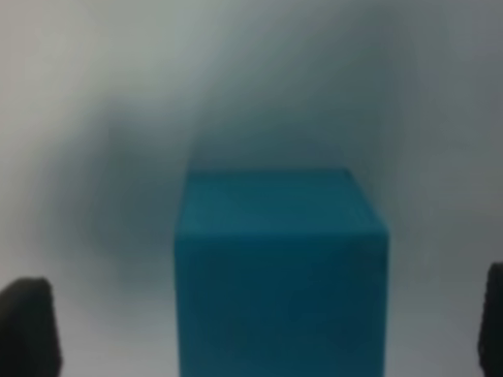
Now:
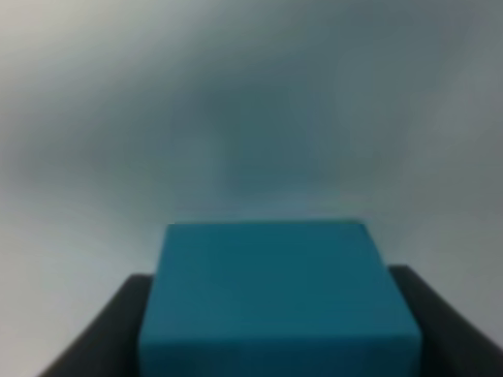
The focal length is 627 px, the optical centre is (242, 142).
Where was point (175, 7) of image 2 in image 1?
[214, 56]
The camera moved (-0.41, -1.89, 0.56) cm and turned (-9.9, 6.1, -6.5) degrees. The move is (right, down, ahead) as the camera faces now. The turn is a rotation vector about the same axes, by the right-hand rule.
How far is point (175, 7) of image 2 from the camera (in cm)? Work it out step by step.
Match in image 1: (214, 56)
Lens distortion: small
Corrected for the turn = (214, 56) rotated by (9.9, -6.1, 6.5) degrees = (161, -66)
Disparity in y = -66 - 7 = -73 px
Pixels from centre = -66 - 142 = -208 px
Depth = (focal length * move down - pixels from centre * move ahead) / disparity = (627 * (-1.89) - (-208) * 0.56) / (-73) = (-1185.03 - (-116.48)) / (-73) = -1068.55 / (-73) = 14.6 cm
